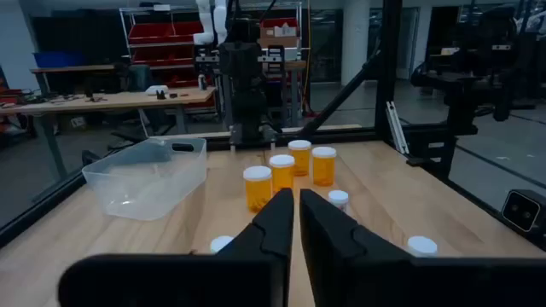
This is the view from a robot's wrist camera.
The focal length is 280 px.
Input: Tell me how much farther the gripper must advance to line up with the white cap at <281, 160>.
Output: 0.360 m more.
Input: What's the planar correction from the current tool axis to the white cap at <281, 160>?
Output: It's 0.001 m right and 0.119 m down in the gripper's frame.
